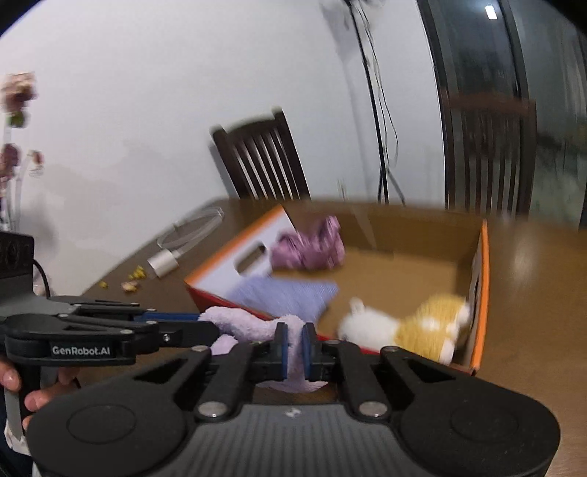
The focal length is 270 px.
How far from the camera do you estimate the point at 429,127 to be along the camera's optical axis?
1.42 metres

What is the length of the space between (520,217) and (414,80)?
55.23 inches

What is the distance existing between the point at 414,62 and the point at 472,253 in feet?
5.17

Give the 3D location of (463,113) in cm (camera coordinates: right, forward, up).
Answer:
(67.2, 80.1, 60.3)

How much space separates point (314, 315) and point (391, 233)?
0.18 m

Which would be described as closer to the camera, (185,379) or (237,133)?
(185,379)

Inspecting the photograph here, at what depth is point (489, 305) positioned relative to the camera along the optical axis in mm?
263

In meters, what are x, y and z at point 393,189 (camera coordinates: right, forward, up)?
(0.683, 1.754, 0.522)

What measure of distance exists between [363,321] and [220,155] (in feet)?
2.75

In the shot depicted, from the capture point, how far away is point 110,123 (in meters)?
0.54

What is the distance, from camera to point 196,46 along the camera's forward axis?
0.67 metres

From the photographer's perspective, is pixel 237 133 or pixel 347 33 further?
pixel 347 33

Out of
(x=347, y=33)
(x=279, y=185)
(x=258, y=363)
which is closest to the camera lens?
(x=258, y=363)

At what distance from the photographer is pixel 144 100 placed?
1.967ft

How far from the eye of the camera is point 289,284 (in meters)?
0.33

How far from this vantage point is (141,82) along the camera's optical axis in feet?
1.87

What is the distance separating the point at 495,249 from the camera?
33.9cm

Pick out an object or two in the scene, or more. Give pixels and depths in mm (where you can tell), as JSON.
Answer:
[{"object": "folded lavender cloth", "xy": [286, 294], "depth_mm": 315}, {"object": "fluffy lilac towel", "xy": [242, 323]}, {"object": "brown wooden table", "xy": [532, 294]}, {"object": "orange cardboard box", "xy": [484, 275], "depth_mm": 214}]
